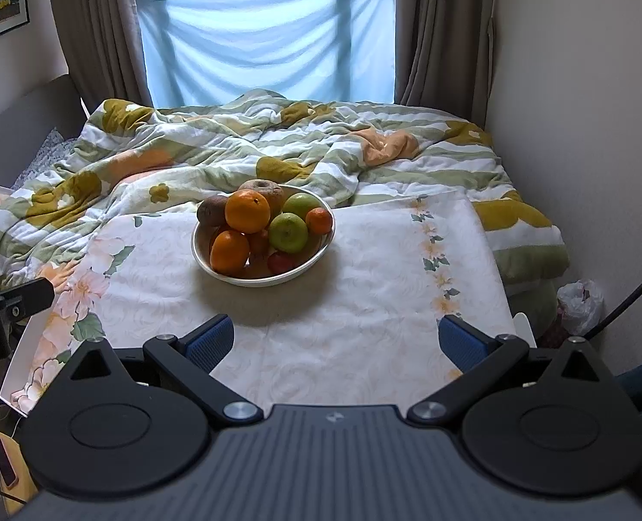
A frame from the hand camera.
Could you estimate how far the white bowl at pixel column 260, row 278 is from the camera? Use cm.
About 36.8 cm.
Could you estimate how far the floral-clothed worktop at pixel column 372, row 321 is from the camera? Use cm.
About 36.2 cm.
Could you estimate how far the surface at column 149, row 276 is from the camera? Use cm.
About 41.8 cm.
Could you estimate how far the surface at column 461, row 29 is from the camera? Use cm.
About 102.7 cm.
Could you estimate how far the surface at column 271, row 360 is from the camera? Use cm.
About 33.4 cm.
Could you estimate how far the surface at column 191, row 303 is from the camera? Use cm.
About 38.7 cm.
